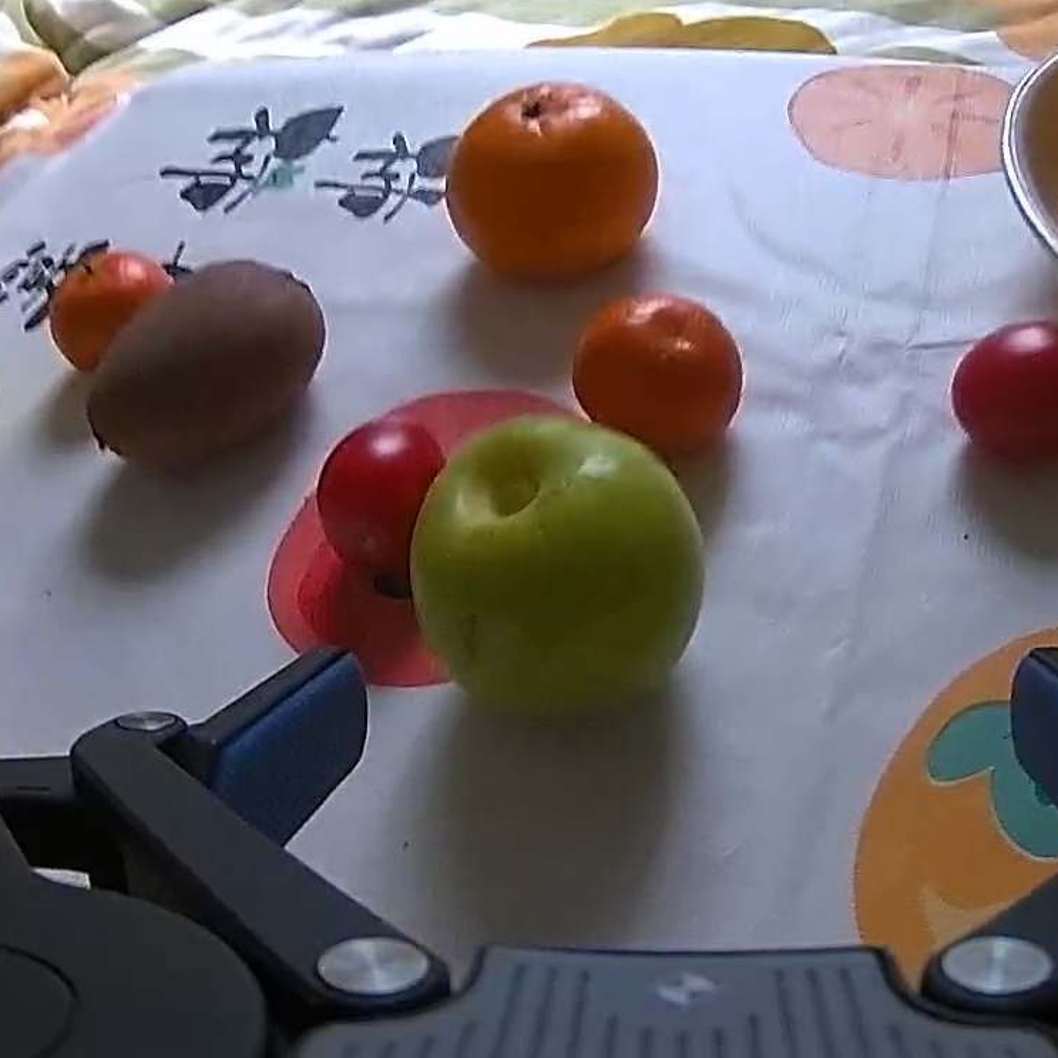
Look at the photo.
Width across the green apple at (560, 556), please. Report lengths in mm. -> 50 millimeters
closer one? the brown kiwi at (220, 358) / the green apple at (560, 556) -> The green apple
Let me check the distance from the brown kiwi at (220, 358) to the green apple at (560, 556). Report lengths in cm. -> 12.3 centimeters
